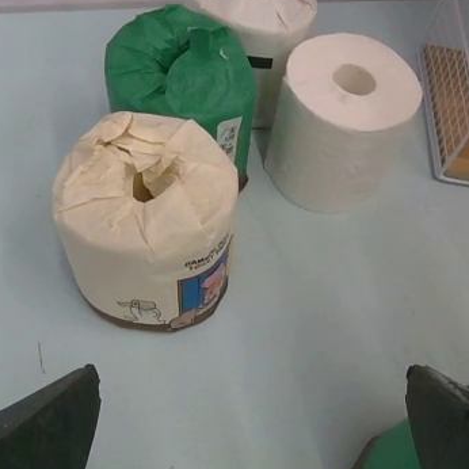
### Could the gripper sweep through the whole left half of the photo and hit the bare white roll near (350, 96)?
no

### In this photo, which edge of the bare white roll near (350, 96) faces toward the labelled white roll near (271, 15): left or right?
left

